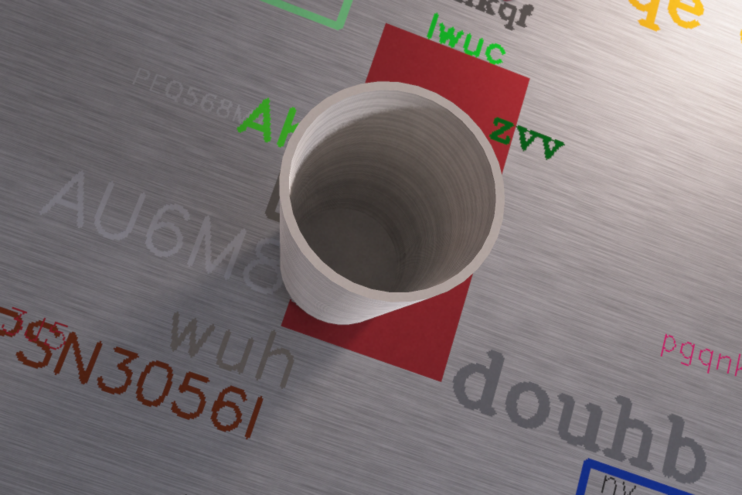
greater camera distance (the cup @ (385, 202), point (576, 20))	point (576, 20)
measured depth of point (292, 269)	14 inches
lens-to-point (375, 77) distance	18 inches
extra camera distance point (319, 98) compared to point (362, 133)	3 inches
